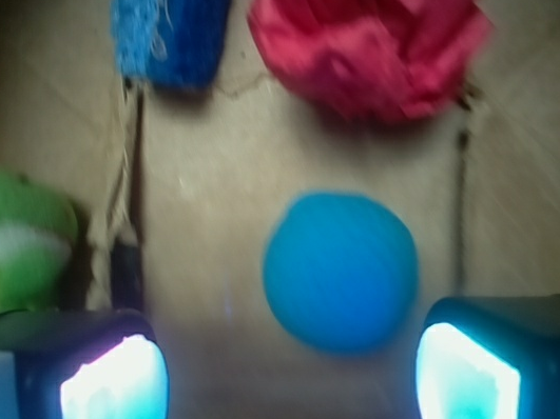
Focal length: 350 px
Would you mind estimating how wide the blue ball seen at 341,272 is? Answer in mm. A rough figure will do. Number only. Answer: 37
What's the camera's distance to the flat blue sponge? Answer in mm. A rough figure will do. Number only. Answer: 89
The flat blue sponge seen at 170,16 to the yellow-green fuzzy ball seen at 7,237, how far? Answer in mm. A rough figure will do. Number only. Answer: 70
